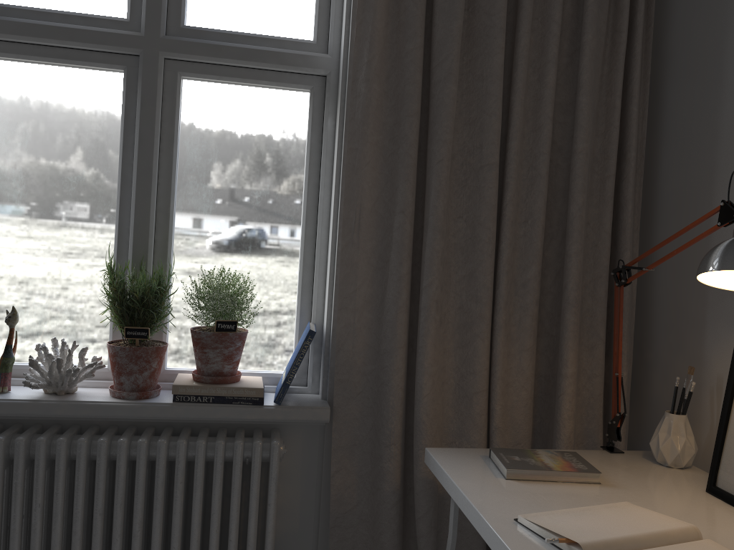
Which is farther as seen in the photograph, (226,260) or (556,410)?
(226,260)

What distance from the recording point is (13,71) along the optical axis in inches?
68.6

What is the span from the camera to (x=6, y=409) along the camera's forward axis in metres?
1.57

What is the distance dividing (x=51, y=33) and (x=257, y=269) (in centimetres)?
84

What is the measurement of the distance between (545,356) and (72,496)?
1.33m

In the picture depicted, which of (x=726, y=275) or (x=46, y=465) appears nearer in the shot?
(x=726, y=275)

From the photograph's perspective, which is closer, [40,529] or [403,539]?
[40,529]

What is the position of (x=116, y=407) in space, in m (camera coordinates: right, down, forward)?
(-0.64, 0.34, 1.61)

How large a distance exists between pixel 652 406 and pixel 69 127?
1801 millimetres

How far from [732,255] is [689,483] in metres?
0.57

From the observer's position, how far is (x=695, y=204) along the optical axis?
1643 mm

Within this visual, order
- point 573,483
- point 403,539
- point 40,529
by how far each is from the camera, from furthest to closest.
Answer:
point 403,539, point 40,529, point 573,483

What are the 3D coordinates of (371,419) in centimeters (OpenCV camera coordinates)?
(1, 40, 172)

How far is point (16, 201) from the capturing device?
1756 millimetres

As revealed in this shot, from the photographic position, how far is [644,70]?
178 cm

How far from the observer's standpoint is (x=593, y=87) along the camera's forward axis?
5.73ft

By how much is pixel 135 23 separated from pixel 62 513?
1.31 meters

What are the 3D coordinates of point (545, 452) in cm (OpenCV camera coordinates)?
(42, 42, 149)

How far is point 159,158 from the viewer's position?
1.79m

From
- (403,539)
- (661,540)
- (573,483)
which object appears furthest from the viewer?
(403,539)

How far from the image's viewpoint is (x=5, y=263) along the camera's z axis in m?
1.76

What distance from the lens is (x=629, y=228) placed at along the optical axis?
1.76m

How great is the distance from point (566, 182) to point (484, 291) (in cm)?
41
